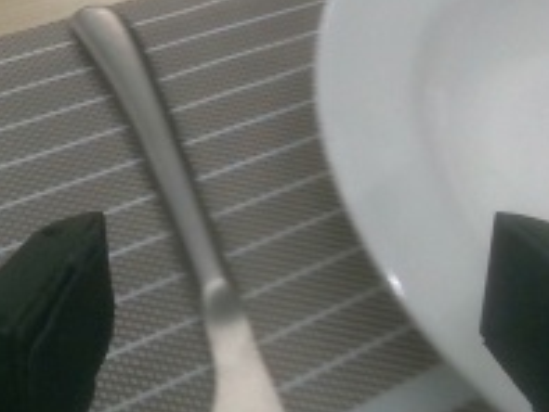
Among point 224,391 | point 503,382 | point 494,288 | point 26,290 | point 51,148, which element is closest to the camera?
point 26,290

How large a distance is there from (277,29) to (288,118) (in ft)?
0.119

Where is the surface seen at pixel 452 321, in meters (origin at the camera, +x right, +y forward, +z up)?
(0.037, 0.128, -0.024)

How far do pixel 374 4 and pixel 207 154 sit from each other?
0.064 metres

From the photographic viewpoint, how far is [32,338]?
0.227 ft

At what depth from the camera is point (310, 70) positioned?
20.0 cm

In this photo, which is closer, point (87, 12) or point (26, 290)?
point (26, 290)

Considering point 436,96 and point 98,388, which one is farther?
point 436,96

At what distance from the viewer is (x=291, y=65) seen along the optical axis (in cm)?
19.9

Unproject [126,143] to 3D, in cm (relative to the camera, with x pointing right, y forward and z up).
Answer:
(-4.4, 17.6, 1.8)

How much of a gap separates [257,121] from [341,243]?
0.047 metres

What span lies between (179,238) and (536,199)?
104 mm

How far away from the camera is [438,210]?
147mm

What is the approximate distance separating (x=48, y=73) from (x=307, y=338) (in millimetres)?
112

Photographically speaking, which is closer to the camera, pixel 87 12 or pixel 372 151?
pixel 372 151

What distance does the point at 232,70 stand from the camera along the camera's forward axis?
194 millimetres

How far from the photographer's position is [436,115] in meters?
0.176

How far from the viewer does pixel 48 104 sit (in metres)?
0.178

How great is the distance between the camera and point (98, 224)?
9.8 centimetres

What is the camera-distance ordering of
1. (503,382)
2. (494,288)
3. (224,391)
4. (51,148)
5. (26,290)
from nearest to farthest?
(26,290), (494,288), (503,382), (224,391), (51,148)

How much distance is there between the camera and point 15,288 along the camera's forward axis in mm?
76

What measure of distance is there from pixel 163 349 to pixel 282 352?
0.100 ft

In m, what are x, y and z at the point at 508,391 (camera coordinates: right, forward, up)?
(0.046, 0.121, -0.037)
